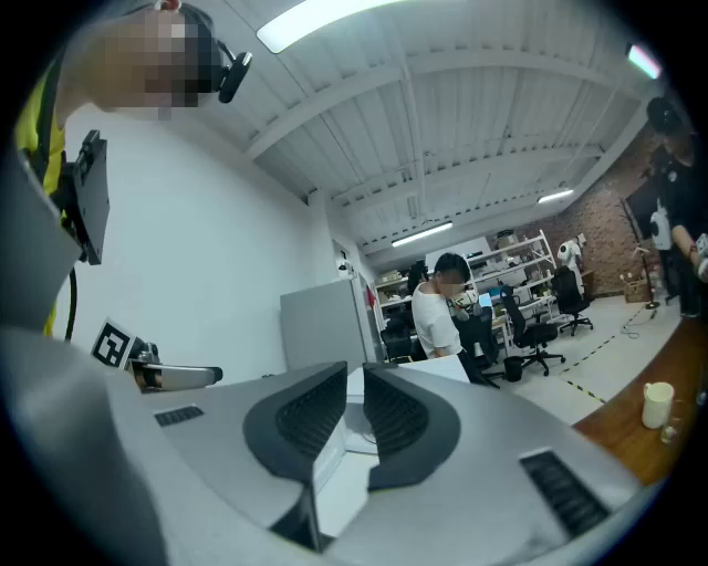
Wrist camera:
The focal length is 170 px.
Prompt: Estimate depth: the spot at (406, 152). Report lengths in m. Leave out the unit.
Response: 1.66

Prompt: How far off is the spot at (379, 253) from the spot at (477, 281) in m? Leave out the unit.
Response: 2.33

Prompt: Now find how far the spot at (332, 240) is from the spot at (446, 160). Report lengths in m. Leave out the unit.
Response: 1.90

Prompt: Which has the larger distance to the camera, the spot at (477, 281) or the spot at (314, 348)?
Response: spot at (477, 281)

Prompt: Find out if the spot at (379, 253) is farther than 8.8 metres from the camera
Write 1 for yes and 0 for no.
Response: 0

Prompt: In this photo, does the spot at (353, 167) lie less than 1.2 metres from the point the shot was taken from? Write 1 for yes and 0 for no.
Response: 0

Prompt: Guess how far the spot at (446, 160) is from the lens. Report lengths in m. Leave out the unit.
Response: 1.81

Prompt: Depth to the spot at (332, 240), please. Report lengths in m. Leave out the unit.
Response: 1.85

